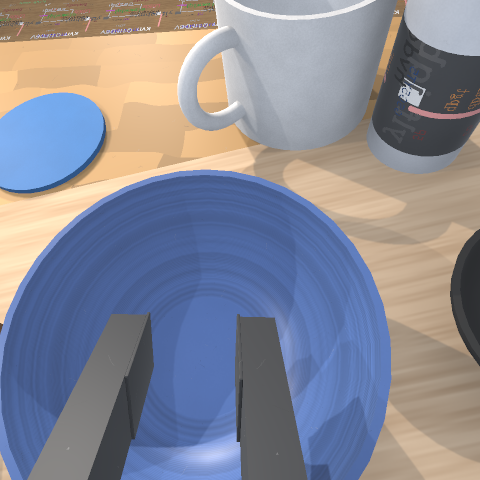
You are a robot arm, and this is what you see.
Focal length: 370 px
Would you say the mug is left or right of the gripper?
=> right
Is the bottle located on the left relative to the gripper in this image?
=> no
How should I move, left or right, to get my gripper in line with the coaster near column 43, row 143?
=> left
